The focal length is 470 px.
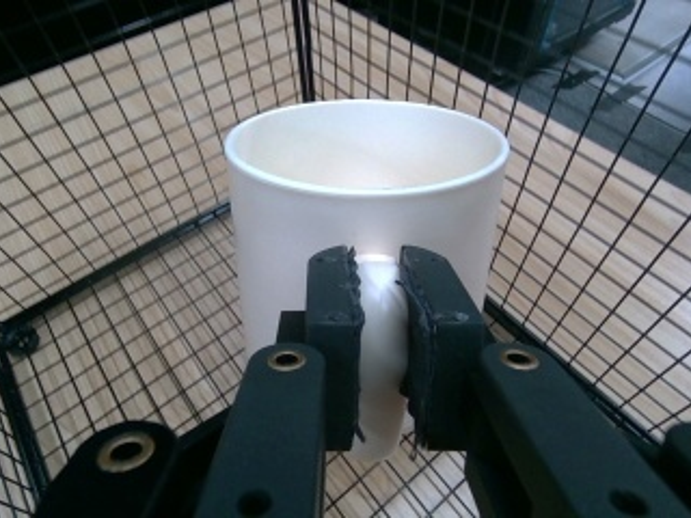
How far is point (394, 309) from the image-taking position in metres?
0.08

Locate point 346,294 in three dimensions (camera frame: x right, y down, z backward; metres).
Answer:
(0.000, 0.006, -0.079)

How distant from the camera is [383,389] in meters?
0.09

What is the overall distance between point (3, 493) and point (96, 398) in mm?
48

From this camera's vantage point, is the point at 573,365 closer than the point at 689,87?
Yes

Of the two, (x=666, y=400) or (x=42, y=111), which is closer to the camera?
(x=666, y=400)

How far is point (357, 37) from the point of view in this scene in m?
0.40

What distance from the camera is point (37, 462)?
18.9 centimetres

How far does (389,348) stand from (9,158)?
349mm

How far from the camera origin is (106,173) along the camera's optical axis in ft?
1.00

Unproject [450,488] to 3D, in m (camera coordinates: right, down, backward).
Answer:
(0.041, 0.089, -0.182)

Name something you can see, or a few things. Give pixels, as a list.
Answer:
- mug [366,182]

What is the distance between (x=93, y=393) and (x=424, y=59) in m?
0.33

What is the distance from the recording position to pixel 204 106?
0.35 m

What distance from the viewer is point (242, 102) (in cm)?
34.9

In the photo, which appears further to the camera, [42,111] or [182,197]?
[42,111]

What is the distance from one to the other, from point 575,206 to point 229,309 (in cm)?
20.2

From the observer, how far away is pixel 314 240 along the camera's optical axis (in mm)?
94
